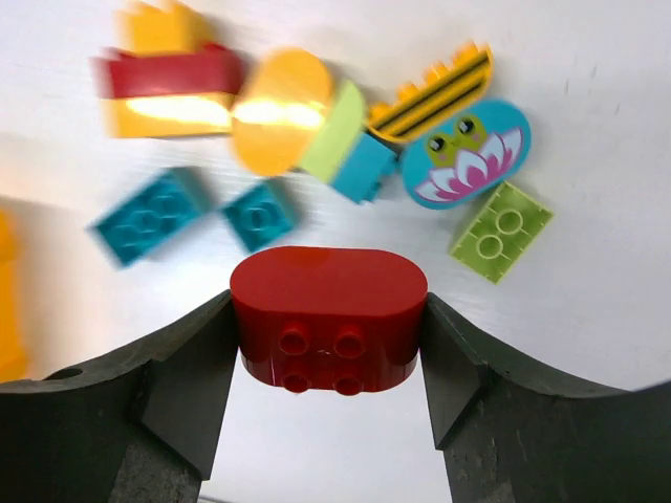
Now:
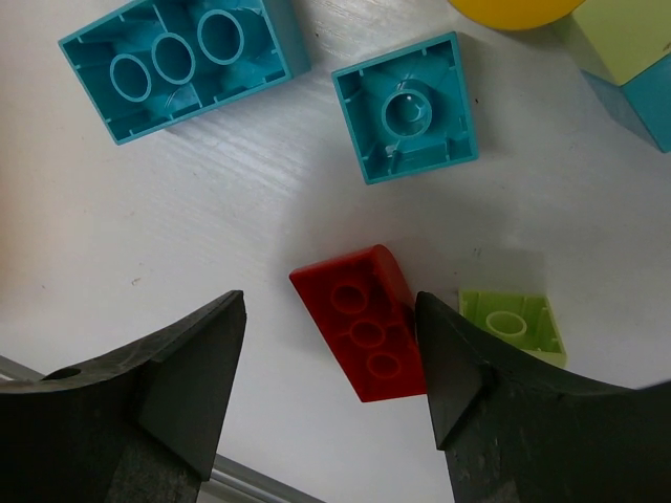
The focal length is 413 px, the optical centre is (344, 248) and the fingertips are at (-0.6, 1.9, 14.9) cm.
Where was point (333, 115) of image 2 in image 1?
[227, 228]
